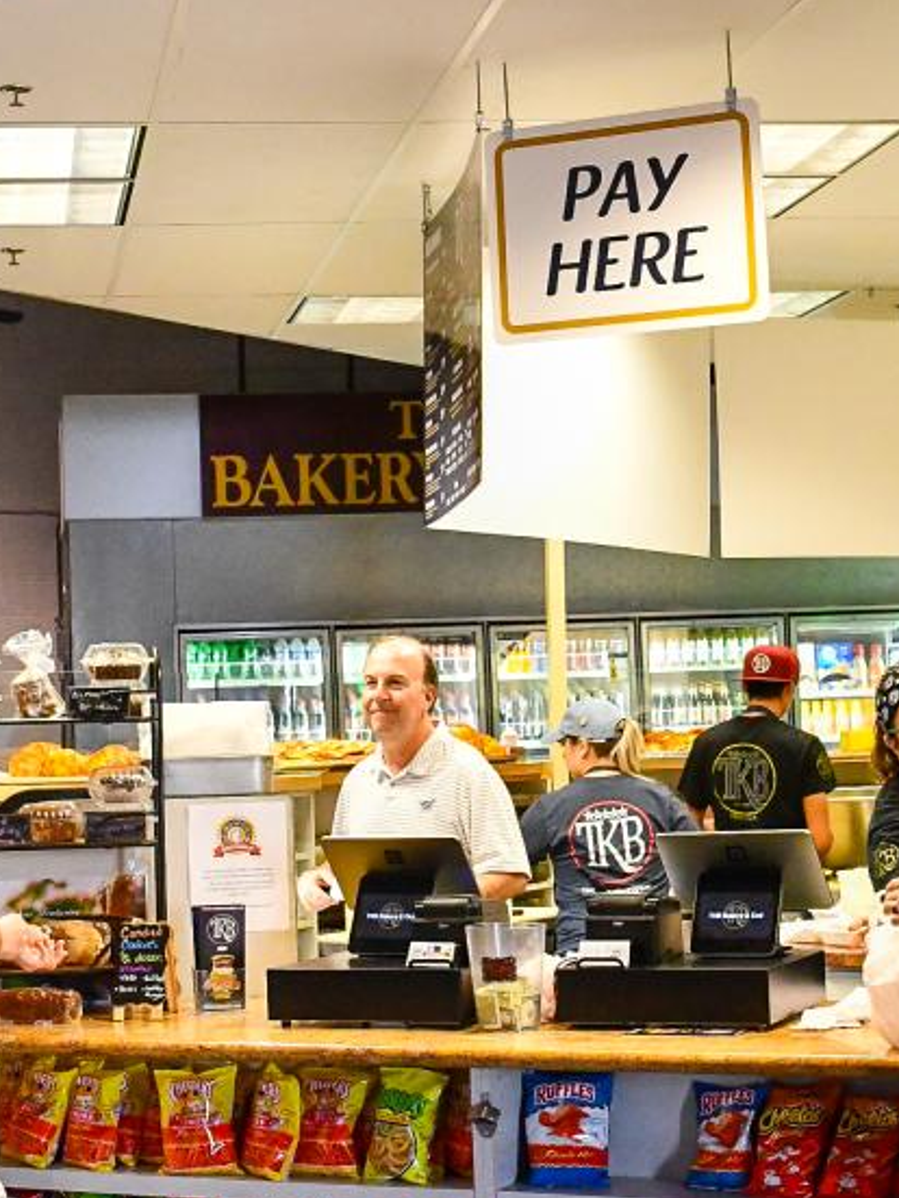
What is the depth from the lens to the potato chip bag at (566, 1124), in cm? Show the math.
Edges: (566, 1072), (566, 1189)
Real span across the line of sight ≈ 21.8 cm
Span in pixels = 1189 - 1072 = 117 px
Focal length ≈ 2350 px
Distance from the camera = focal length * real span / span in pixels = 2350 * 21.8 / 117 = 437.9 cm
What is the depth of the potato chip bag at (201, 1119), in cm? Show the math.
Edges: (195, 1064), (195, 1175)
Real span across the line of sight ≈ 22.0 cm
Span in pixels = 1175 - 1064 = 111 px
Distance from the camera = focal length * real span / span in pixels = 2350 * 22.0 / 111 = 465.8 cm
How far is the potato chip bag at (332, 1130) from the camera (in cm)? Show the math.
Edges: (337, 1066), (327, 1179)
Real span across the line of sight ≈ 22.0 cm
Span in pixels = sqrt((337 - 327)^2 + (1179 - 1066)^2) = 113 px
Distance from the camera = focal length * real span / span in pixels = 2350 * 22.0 / 113 = 457.5 cm
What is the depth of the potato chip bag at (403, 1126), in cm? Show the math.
Edges: (413, 1067), (394, 1185)
Real span across the line of sight ≈ 22.8 cm
Span in pixels = sqrt((413 - 394)^2 + (1185 - 1067)^2) = 120 px
Distance from the camera = focal length * real span / span in pixels = 2350 * 22.8 / 120 = 446.5 cm
